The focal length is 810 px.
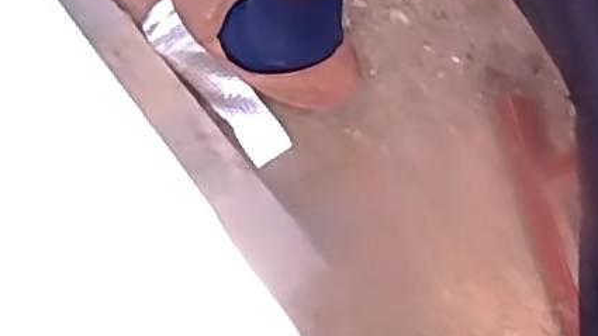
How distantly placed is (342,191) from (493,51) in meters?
0.214

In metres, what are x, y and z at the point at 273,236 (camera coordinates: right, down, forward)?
(-0.022, 0.062, 0.733)

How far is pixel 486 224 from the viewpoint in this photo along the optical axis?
0.752 metres

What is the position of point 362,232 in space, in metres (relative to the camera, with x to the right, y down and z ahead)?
(0.058, 0.060, 0.747)

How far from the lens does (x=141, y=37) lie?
2.586ft

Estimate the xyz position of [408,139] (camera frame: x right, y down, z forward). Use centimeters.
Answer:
(10.3, -2.7, 76.2)

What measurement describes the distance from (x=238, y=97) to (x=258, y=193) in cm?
10.6

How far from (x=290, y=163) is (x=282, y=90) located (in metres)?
0.073

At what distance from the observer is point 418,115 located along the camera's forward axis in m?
0.774

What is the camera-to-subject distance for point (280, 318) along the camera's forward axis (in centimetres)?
37.8

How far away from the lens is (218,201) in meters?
0.720

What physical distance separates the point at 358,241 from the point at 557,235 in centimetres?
18.4

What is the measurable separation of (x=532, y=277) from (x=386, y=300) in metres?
0.139

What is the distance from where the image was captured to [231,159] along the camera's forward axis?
2.381 feet

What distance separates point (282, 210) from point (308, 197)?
30 mm

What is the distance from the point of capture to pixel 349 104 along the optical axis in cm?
78.3

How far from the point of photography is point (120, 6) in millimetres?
805

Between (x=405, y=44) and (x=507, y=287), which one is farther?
(x=405, y=44)

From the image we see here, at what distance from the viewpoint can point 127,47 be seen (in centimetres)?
77.8
